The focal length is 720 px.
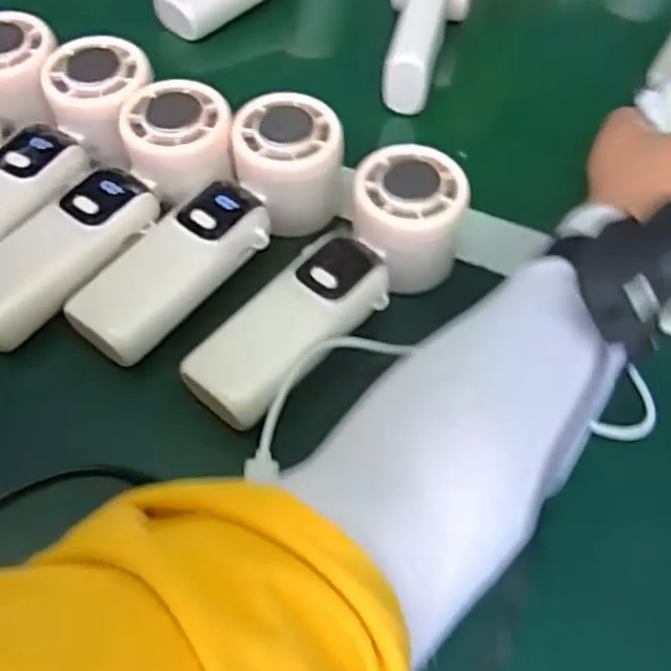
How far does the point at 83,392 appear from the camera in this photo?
0.347 metres

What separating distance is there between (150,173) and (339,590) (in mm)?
263

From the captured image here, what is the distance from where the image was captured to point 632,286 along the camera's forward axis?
26.8cm

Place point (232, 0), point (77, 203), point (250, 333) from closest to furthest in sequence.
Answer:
point (250, 333)
point (77, 203)
point (232, 0)

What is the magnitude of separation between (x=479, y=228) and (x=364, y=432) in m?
0.180

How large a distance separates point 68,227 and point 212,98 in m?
0.100

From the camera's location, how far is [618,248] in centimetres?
29.8

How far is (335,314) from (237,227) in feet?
0.227

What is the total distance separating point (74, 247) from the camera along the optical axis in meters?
0.350

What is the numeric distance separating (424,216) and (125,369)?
15.9cm

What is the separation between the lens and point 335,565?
18.9cm

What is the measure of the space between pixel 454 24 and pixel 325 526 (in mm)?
472

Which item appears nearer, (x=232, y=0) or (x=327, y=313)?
(x=327, y=313)

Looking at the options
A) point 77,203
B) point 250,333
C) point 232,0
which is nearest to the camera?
point 250,333

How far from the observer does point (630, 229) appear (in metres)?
0.299

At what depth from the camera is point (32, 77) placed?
15.58 inches

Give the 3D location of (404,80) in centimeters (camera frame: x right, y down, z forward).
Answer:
(4.4, -16.0, 46.2)

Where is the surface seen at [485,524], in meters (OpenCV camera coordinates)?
(0.049, 0.061, 0.228)

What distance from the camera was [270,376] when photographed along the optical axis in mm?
317

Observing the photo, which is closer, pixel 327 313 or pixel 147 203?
pixel 327 313

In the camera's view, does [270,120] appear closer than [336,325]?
No

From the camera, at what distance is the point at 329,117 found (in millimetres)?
379

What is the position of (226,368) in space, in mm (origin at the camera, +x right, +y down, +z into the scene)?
(-48, 15, 318)
